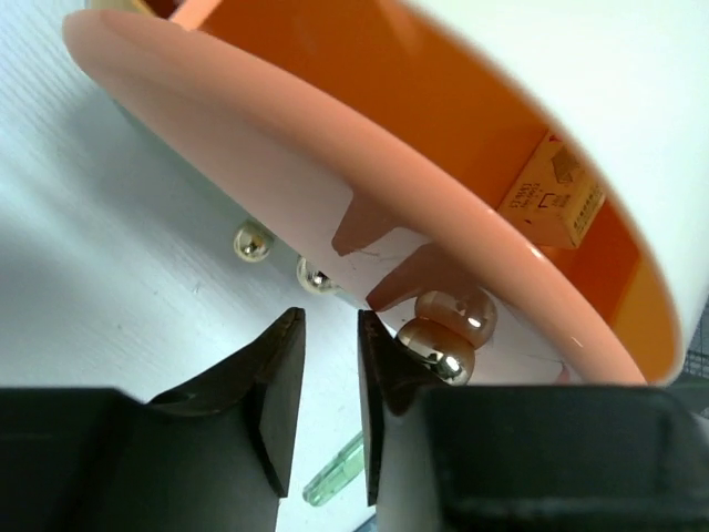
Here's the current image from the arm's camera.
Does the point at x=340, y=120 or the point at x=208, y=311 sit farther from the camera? The point at x=208, y=311 is the more distant one.
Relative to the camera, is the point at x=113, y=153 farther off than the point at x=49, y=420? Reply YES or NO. YES
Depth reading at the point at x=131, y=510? It's roughly 41 millimeters from the lens.
